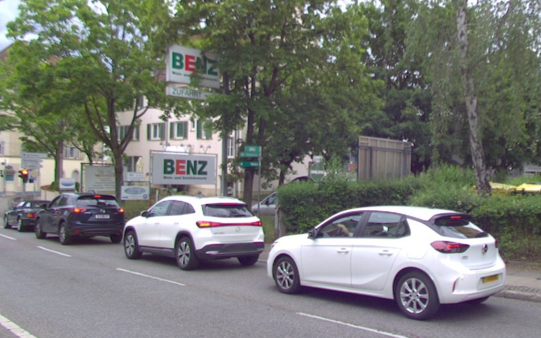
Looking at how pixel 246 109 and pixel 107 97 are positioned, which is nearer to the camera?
pixel 246 109

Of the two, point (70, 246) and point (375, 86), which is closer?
point (70, 246)

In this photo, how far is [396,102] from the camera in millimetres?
23822

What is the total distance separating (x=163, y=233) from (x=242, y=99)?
777 cm

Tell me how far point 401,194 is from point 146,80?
16.4 meters

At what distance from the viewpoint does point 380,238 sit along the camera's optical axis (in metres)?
6.80

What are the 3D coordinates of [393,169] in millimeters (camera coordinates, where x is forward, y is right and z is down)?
(21484, 5357, -4)

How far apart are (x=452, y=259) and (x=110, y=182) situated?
28.0 metres

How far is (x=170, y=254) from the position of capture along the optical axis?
11605 mm

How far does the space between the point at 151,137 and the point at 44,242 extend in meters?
30.3

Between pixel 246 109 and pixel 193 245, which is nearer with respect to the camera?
pixel 193 245

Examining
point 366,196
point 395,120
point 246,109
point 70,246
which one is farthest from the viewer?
point 395,120

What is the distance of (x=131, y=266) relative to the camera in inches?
466

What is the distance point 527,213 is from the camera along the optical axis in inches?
376

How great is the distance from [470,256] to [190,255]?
20.7ft

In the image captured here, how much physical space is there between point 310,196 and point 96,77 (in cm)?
1212

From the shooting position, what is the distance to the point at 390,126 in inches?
947

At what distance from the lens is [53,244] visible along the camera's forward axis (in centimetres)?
1718

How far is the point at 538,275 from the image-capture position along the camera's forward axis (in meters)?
8.37

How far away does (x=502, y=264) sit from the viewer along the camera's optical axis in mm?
6430

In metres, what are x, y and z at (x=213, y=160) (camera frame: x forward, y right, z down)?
(35.45, -3.82, -0.54)

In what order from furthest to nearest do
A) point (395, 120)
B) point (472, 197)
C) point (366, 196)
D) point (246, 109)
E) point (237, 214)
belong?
point (395, 120) → point (246, 109) → point (366, 196) → point (237, 214) → point (472, 197)

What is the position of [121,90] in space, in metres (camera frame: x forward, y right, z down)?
(23.46, -6.46, -3.36)
